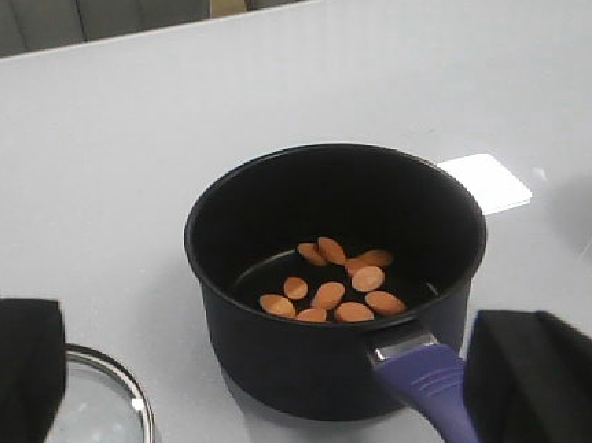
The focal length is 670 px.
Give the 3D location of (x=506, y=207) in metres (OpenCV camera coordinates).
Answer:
(0.161, -0.011, 0.527)

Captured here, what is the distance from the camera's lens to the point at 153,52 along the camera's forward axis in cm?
81.7

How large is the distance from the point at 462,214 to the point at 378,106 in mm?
299

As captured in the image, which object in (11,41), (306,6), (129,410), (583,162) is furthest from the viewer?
(11,41)

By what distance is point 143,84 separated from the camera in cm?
74.4

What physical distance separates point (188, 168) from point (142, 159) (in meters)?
0.049

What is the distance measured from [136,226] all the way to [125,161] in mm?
107

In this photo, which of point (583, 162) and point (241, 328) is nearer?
point (241, 328)

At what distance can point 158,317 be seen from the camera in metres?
0.451

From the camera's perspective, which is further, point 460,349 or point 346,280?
point 346,280

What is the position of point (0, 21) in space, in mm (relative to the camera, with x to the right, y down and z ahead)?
(-524, -355, 1167)

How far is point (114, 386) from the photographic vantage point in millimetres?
406

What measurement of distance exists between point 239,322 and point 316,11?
644mm

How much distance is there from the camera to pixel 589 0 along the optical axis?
85.9cm

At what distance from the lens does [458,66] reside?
73.5 cm

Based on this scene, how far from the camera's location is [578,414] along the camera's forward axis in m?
0.083

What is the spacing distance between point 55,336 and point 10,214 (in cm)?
50.0

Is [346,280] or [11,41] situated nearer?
[346,280]

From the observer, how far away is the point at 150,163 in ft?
1.999

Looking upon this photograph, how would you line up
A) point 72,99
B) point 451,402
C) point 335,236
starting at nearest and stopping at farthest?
point 451,402, point 335,236, point 72,99

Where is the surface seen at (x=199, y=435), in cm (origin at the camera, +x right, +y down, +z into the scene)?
(-5.3, 11.8, 37.8)

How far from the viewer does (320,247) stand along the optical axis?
482 millimetres

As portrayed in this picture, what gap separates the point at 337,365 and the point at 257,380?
0.180 ft
